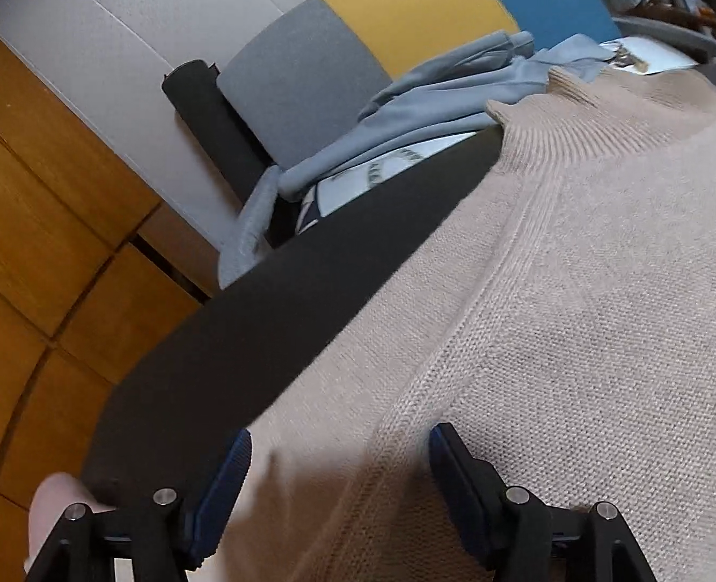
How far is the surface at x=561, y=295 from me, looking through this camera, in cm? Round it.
13 cm
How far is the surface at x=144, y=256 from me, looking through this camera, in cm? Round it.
92 cm
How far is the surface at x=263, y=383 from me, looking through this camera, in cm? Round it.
21 cm
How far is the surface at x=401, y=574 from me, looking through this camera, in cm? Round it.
8 cm
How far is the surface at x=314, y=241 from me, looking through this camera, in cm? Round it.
31 cm
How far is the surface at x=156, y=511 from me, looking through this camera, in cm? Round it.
6 cm
